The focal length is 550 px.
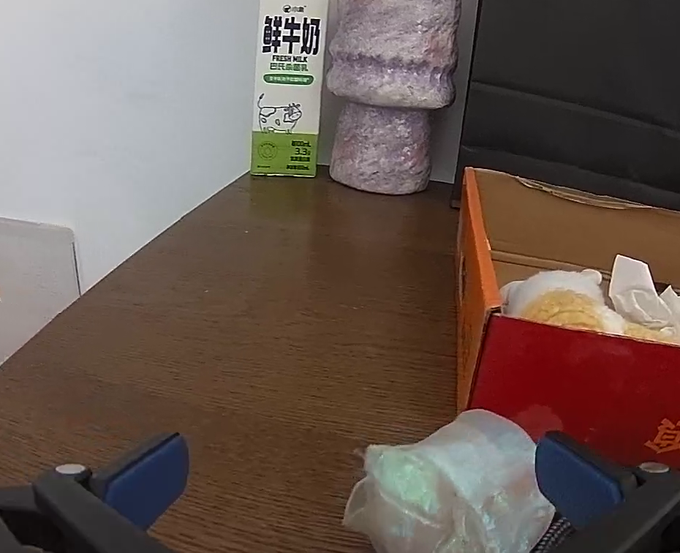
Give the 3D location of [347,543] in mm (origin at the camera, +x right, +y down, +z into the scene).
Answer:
(2, 99, 185)

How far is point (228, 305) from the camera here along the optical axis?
1.107 feet

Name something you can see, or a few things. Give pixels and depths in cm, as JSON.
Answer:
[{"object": "crumpled shiny plastic bag", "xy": [455, 497], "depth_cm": 14.0}, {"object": "box", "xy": [660, 397], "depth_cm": 19.8}, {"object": "plush toy", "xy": [571, 308], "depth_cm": 23.1}]

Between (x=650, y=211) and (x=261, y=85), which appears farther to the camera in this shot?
(x=261, y=85)

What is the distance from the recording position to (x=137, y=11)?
0.645 metres

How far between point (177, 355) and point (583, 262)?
317 millimetres

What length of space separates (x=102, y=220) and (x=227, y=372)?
24.53 inches

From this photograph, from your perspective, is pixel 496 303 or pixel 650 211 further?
pixel 650 211

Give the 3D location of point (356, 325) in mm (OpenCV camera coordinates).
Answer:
(10, 29, 326)

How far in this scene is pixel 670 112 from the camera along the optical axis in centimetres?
45.0

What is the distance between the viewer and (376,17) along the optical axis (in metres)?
0.477

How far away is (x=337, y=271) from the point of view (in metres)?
0.390

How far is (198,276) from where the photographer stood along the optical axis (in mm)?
367

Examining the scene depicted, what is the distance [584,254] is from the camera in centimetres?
40.7

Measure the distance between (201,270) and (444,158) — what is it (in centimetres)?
33.9

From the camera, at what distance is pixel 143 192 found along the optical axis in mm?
755

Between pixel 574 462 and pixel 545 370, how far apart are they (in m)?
0.096

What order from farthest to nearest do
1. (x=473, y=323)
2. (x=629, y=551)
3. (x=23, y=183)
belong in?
(x=23, y=183) > (x=473, y=323) > (x=629, y=551)
